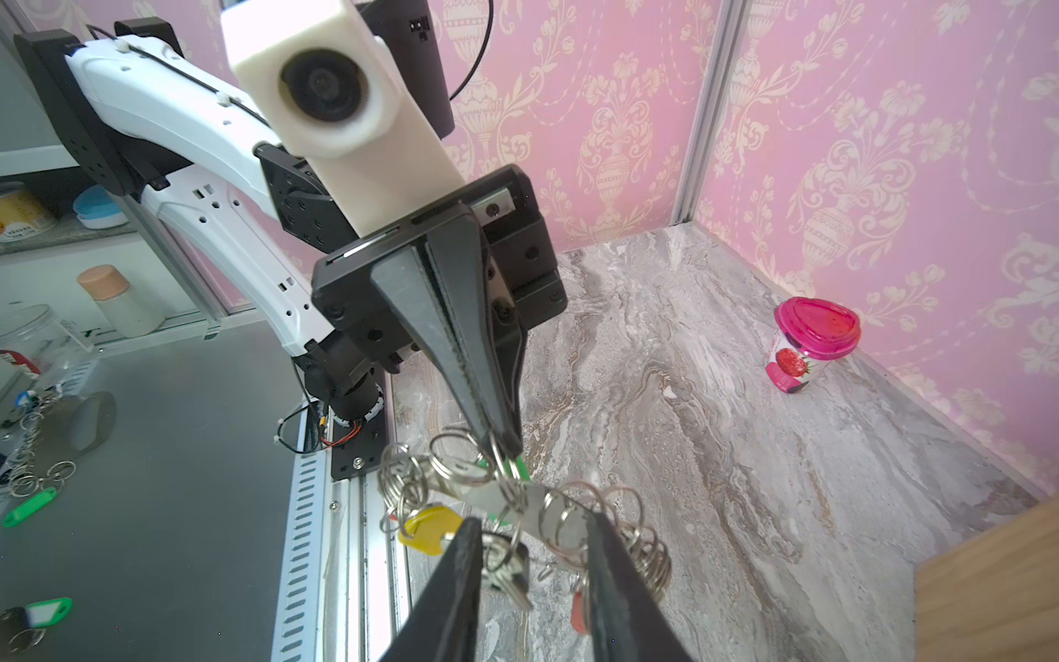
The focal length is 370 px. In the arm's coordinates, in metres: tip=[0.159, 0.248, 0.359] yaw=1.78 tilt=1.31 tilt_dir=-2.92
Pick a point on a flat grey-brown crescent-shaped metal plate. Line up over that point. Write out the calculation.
Flat grey-brown crescent-shaped metal plate: at (497, 500)
Spot straight below the gripper: below the picture
Gap right in the picture ~ -0.009 m
Gap up in the picture ~ 0.011 m
Picture right, in the arm's axes = (cos(yaw), sin(yaw)) = (cos(1.78), sin(1.78)) = (-0.208, 0.978)
Picture up, in the arm's axes = (-sin(yaw), cos(yaw)) = (-0.978, -0.208)
Move = gap right * picture right + gap up * picture up = -0.009 * (-0.208, 0.978) + 0.011 * (-0.978, -0.208) = (-0.009, -0.011) m
New position = tip + move = (0.159, 0.248) + (-0.009, -0.011) = (0.150, 0.237) m
Distance to move = sqrt((-0.009)**2 + (-0.011)**2) = 0.014 m
Already lined up (within 0.02 m)? 0.014 < 0.02, so yes
